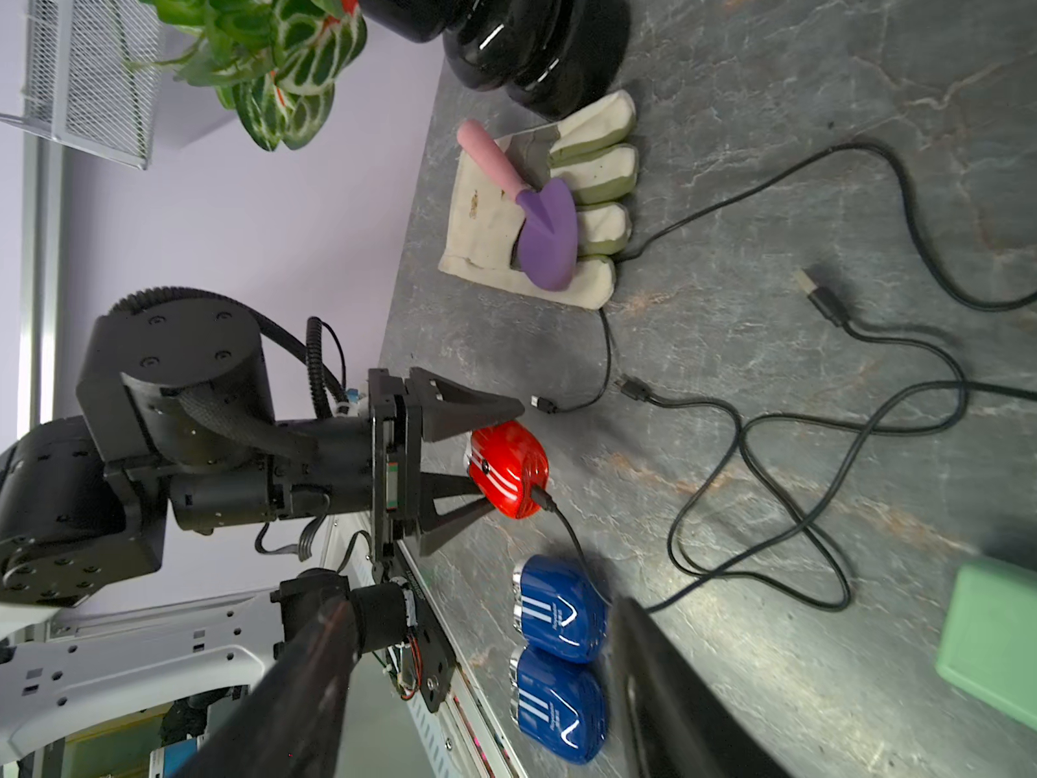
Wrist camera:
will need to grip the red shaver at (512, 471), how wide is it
The span of the red shaver at (512, 471) from edge to edge is 1.8 inches.
